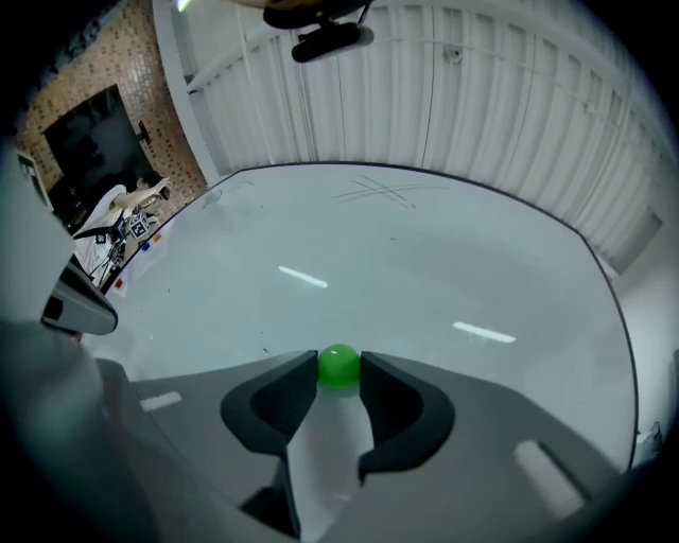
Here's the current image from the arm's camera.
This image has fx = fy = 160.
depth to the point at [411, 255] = 16 centimeters
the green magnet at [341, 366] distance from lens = 10 centimeters
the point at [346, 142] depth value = 134 centimeters
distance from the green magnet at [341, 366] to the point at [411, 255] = 13 centimeters
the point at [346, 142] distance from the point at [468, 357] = 182 centimeters
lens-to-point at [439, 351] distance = 10 centimeters
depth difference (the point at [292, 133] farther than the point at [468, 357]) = 130 centimeters
